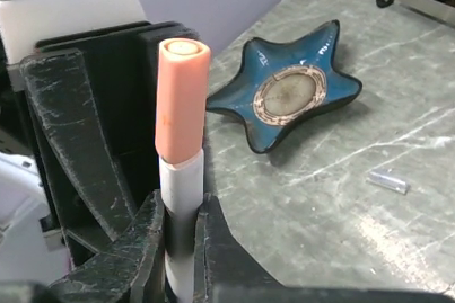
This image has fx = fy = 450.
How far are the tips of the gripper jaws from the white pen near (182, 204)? About 2.4 centimetres
